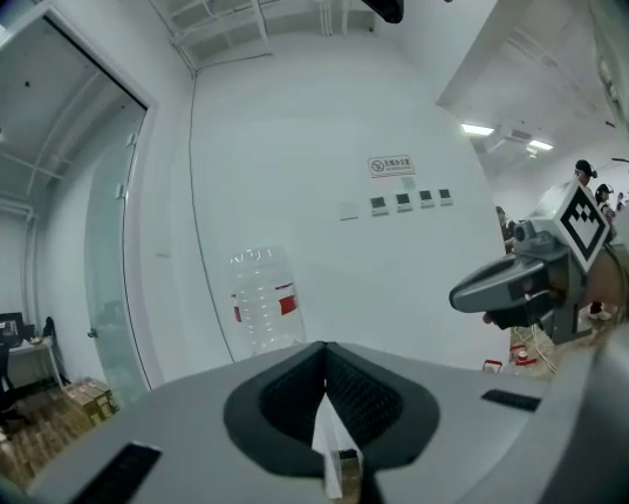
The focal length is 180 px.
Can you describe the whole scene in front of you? I'm in a bright indoor space with white walls, facing a wall that has a small sign and a row of control panels. A large clear plastic bottle with red on its label is in front of the wall, and a glass door on the left is beside a view of a desk. On the right, a handheld gripper with a black-and-white marker is in view, and people stand in the background.
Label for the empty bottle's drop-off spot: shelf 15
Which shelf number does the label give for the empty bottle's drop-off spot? Shelf 15
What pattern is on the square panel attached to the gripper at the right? A black-and-white blocky marker pattern
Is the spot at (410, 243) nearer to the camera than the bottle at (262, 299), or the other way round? The bottle at (262, 299)
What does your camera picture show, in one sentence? It shows a white-walled office area with a large clear plastic bottle, a glass door on the left, and a gripper carrying a square marker on the right.
